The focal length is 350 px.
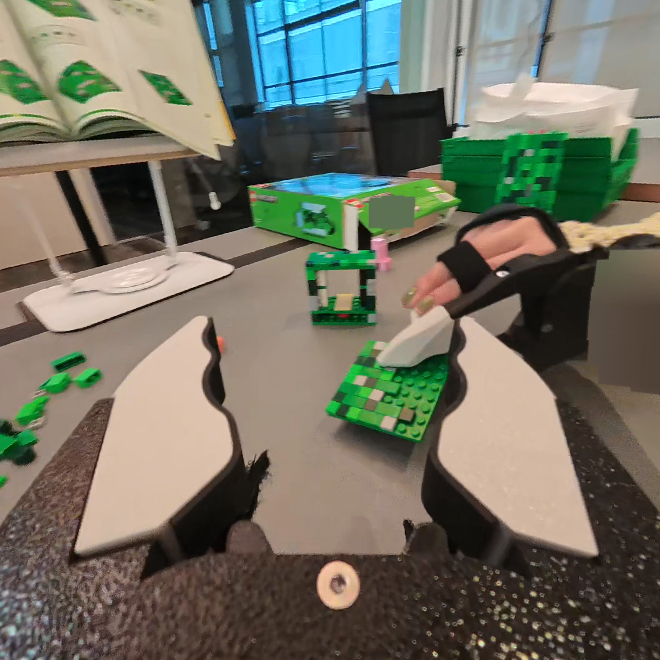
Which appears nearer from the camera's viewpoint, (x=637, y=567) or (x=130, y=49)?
(x=637, y=567)

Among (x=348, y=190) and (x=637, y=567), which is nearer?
(x=637, y=567)

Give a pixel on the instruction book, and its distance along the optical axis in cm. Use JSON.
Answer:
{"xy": [50, 42], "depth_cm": 33.5}

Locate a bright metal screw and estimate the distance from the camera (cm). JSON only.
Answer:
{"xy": [338, 584], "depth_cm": 5.1}

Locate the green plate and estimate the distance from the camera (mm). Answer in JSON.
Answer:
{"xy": [390, 393], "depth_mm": 217}

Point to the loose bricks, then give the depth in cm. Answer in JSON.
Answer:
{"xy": [0, 433], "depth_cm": 24.4}

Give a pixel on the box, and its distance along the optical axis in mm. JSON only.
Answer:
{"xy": [323, 210], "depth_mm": 551}

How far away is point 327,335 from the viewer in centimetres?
33.8

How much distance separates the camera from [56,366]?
0.307m

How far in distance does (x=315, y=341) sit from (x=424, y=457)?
0.154 meters

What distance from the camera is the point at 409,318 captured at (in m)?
0.355

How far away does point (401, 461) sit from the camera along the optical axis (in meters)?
0.205

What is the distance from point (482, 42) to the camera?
3.645 metres

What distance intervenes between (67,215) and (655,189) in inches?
153.76

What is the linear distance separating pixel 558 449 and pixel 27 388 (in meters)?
0.369

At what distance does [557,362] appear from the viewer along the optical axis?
9.22 inches

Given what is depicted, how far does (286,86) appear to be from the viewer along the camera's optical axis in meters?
5.043

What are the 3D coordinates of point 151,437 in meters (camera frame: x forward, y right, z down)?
(0.076, -0.038, 0.023)

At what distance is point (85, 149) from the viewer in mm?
376

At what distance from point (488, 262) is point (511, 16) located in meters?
4.615

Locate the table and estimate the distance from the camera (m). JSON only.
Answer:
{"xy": [287, 374], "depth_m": 0.286}

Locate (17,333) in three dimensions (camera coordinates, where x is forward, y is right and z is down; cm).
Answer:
(37.9, -32.9, 0.5)

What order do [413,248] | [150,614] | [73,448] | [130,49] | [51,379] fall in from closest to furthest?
[150,614]
[73,448]
[51,379]
[130,49]
[413,248]
